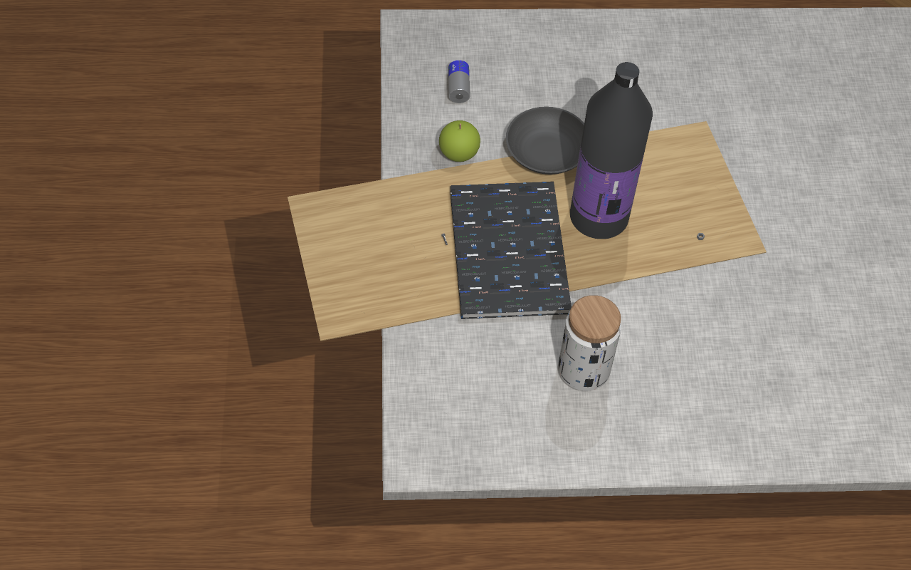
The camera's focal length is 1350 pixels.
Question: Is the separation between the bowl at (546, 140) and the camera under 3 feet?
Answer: no

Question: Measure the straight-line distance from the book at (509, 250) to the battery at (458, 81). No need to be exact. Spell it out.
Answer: one foot

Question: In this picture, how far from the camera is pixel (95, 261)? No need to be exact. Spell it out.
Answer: ten feet

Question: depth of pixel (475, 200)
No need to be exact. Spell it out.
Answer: seven feet

